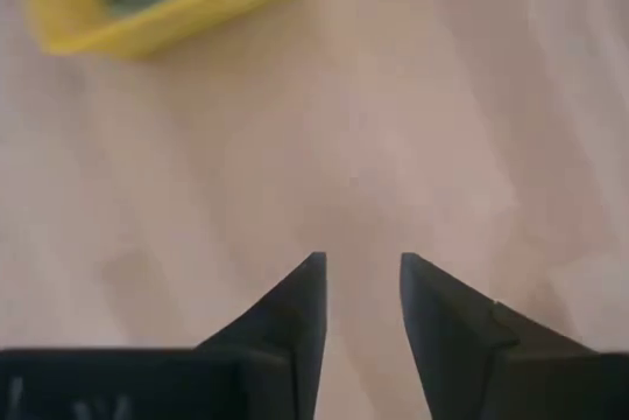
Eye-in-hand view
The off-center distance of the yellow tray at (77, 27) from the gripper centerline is 14.8 cm to the left.
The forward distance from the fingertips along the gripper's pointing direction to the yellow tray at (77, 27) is 13.6 cm.
